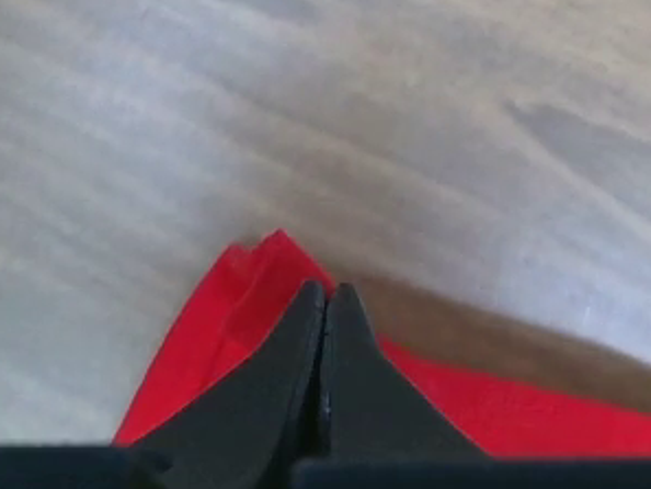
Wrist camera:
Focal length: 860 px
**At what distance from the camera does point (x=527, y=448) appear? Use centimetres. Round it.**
21 cm

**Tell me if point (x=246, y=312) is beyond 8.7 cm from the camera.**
yes

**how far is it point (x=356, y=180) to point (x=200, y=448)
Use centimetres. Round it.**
13 cm

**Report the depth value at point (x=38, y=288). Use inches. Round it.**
8 in

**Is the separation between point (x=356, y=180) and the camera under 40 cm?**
yes

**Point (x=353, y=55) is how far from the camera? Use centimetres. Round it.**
20 cm

